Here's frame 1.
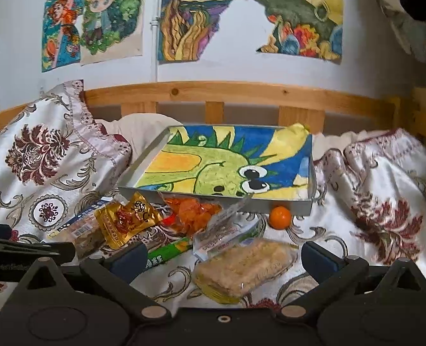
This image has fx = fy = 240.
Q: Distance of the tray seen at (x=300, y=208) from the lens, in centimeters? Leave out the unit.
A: 34.3
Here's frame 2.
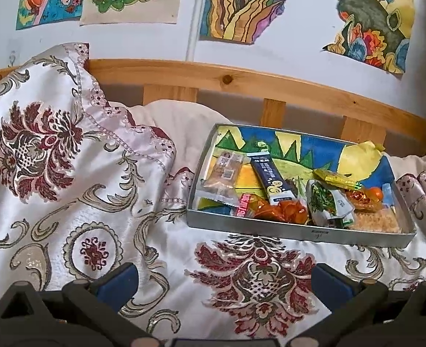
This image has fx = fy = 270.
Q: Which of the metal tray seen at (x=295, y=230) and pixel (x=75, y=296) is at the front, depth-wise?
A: pixel (x=75, y=296)
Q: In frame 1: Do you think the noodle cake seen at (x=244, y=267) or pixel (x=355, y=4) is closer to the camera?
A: noodle cake seen at (x=244, y=267)
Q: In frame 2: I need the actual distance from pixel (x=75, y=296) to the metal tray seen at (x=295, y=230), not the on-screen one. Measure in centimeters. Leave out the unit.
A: 31.7
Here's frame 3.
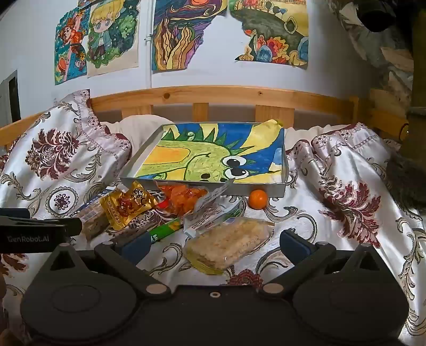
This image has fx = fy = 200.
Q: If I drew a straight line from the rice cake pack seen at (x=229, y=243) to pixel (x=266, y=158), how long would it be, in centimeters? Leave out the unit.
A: 27.3
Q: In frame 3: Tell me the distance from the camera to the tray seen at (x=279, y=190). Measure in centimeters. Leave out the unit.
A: 34.2
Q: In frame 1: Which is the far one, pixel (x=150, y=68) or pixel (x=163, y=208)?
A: pixel (x=150, y=68)
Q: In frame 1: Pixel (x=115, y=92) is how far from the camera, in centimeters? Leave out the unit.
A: 64.4
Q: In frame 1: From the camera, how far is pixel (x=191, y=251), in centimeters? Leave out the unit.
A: 30.8
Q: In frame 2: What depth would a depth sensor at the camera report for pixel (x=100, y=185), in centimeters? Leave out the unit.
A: 33.1
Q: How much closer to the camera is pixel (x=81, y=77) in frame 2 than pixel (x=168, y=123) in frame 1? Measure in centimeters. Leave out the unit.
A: 16.8
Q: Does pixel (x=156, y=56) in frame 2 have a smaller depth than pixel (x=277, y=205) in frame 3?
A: no
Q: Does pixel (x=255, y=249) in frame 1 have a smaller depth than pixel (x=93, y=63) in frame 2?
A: yes
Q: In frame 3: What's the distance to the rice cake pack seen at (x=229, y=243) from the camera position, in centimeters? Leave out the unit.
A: 23.1
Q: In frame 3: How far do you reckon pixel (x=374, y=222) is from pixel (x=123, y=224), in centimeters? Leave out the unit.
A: 41.5
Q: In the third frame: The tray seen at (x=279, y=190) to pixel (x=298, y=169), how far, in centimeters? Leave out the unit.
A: 9.6
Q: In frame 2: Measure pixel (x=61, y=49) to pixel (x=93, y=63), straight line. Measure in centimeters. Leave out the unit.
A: 11.1
